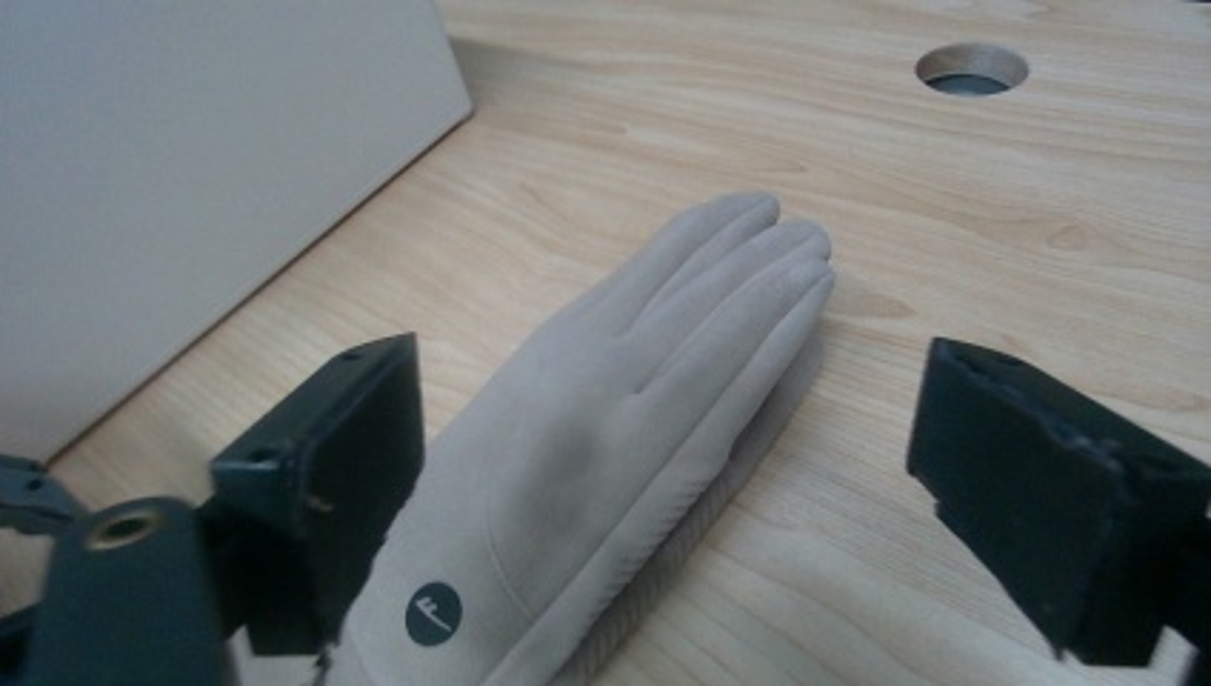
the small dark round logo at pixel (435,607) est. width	1.5 centimetres
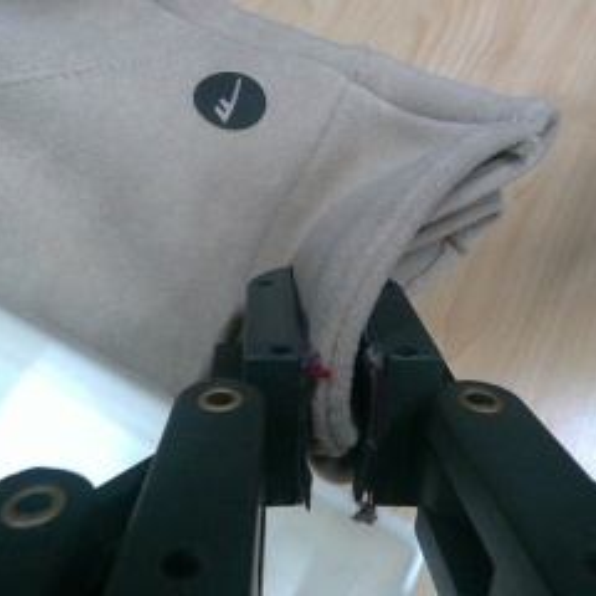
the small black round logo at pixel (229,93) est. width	2.5 centimetres
